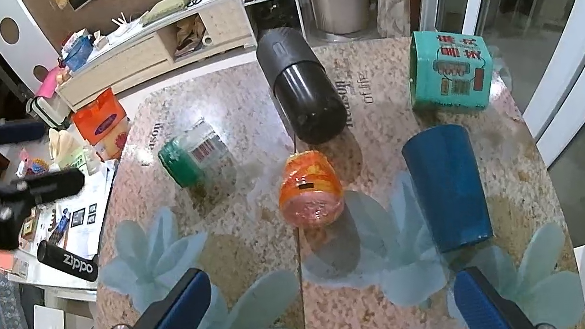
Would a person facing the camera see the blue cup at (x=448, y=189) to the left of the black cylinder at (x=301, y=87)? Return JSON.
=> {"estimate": "yes"}
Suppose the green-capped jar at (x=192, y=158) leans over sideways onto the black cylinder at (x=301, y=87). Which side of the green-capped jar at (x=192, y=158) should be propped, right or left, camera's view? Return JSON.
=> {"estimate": "right"}
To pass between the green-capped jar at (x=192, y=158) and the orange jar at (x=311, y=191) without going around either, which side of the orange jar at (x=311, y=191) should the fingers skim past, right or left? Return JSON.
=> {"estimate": "left"}
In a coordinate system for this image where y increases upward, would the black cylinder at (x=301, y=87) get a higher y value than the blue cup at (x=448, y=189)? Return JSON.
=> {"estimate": "yes"}
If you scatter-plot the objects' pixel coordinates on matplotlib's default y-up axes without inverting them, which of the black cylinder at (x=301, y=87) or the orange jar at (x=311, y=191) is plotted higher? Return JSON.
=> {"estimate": "the orange jar"}
